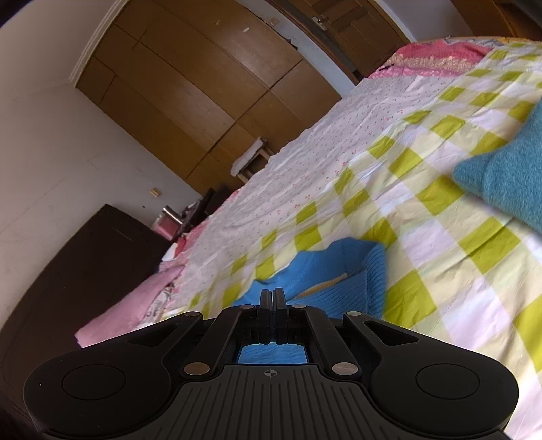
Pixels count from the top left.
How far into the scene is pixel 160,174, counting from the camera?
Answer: 2.31 m
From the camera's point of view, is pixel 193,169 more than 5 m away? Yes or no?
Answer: No
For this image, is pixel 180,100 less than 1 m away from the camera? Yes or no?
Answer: No
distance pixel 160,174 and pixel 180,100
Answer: 0.76 m
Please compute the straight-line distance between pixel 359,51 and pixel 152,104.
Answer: 2.14 m
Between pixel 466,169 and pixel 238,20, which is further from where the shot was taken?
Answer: Pixel 238,20
